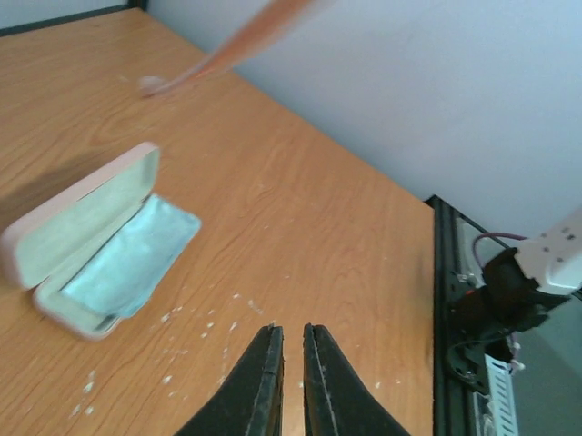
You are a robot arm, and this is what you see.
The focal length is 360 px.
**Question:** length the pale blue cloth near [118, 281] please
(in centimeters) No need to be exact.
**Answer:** I make the pale blue cloth near [118, 281] about 14 centimeters.

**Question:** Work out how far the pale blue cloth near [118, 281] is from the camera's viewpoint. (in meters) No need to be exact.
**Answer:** Approximately 0.33 meters.

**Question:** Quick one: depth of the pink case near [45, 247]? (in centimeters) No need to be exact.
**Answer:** The pink case near [45, 247] sits about 27 centimeters away.

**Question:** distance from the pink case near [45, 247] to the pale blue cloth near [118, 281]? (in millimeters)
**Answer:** 76 millimeters or so.

